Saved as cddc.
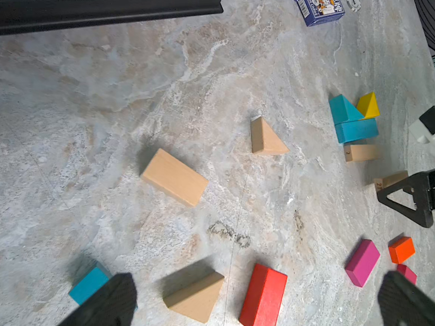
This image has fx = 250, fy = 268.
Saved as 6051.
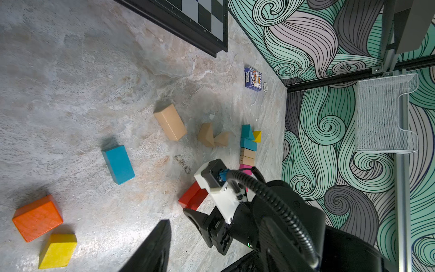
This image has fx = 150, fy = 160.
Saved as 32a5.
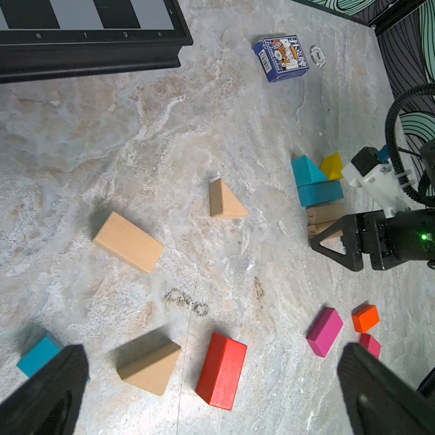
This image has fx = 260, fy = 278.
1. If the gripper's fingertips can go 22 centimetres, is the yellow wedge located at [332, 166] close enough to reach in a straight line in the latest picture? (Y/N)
N.
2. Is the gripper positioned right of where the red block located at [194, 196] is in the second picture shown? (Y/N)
Y.
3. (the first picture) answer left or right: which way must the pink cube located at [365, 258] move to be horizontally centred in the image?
Left.
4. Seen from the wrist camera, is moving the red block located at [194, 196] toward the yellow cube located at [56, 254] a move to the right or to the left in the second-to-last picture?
Left.
